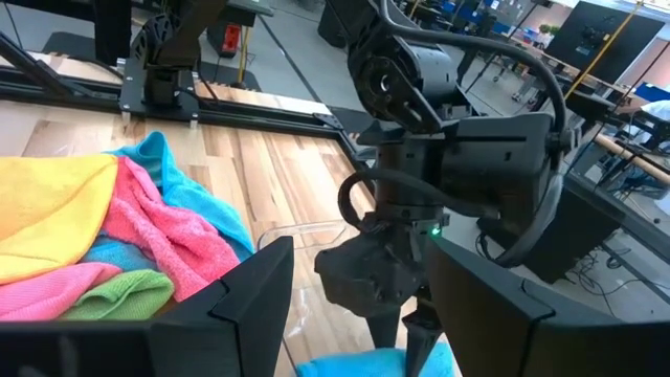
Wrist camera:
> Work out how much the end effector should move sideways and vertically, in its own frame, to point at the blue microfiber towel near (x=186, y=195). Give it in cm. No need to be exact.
The gripper should go 20 cm left and 11 cm down.
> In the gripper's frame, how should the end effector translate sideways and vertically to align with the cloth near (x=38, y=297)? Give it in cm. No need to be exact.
Aligning the claw with the cloth near (x=38, y=297) in gripper coordinates takes 24 cm left and 11 cm down.
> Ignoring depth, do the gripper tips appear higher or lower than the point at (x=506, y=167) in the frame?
In the frame, the gripper tips appear lower than the point at (x=506, y=167).
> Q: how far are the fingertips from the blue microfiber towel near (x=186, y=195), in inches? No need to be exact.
Around 15 in, I'd say.
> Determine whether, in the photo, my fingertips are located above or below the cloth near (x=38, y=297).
The fingertips appear above the cloth near (x=38, y=297) in the photo.
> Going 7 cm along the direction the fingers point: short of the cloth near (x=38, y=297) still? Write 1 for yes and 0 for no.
1
